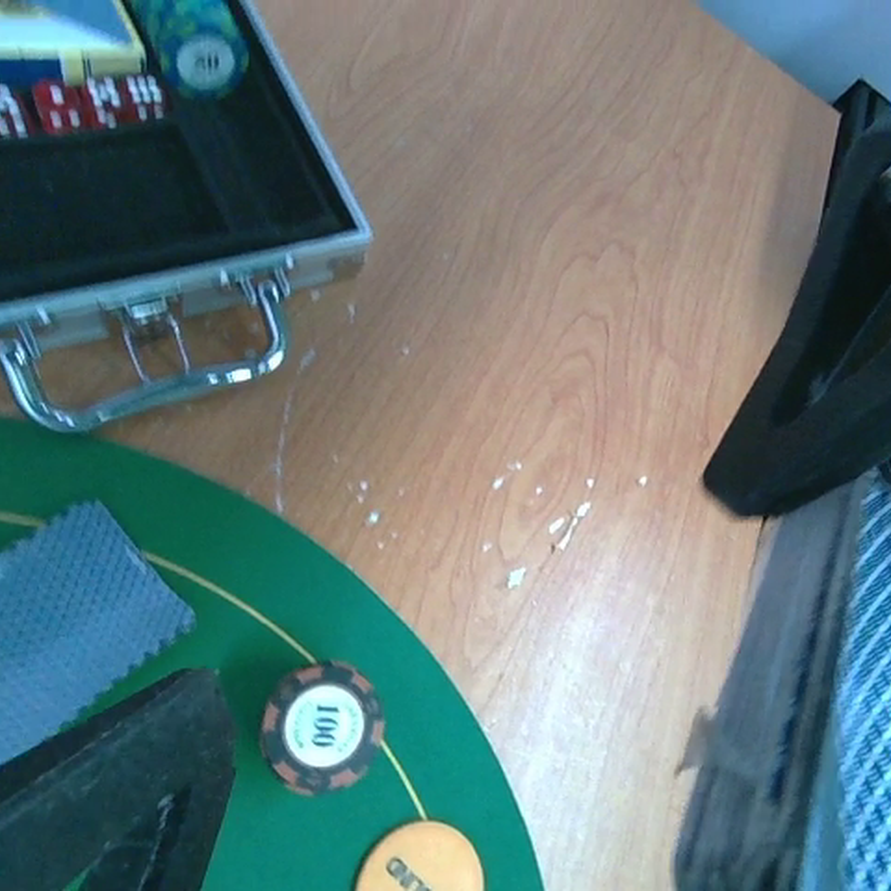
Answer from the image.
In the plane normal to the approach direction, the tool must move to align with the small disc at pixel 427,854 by 2.1 inches left and 7.3 inches down.
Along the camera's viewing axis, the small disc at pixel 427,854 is 10.9 inches out.
